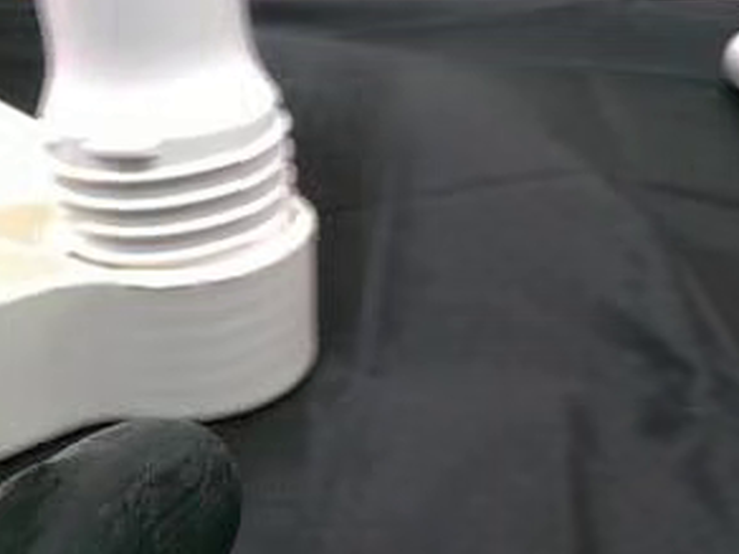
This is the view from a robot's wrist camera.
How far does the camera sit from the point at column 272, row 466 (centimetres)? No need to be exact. 20 cm
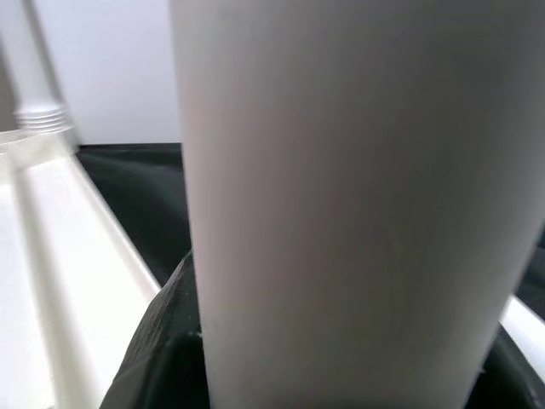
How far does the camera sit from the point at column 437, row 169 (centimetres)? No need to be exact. 5 cm
